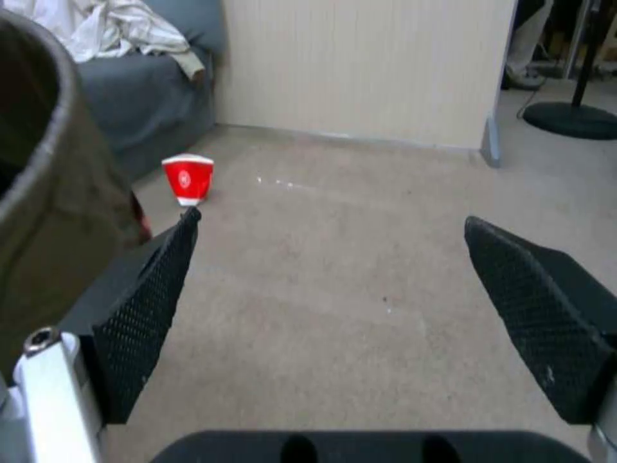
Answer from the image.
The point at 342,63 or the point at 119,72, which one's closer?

Between the point at 119,72 and the point at 342,63, the one closer to the camera is the point at 119,72.

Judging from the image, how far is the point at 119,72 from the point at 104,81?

From the point at 119,72 to the point at 104,81 it is 6.8 cm.

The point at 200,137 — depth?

The point at 200,137 has a depth from the camera of 139.3 cm.

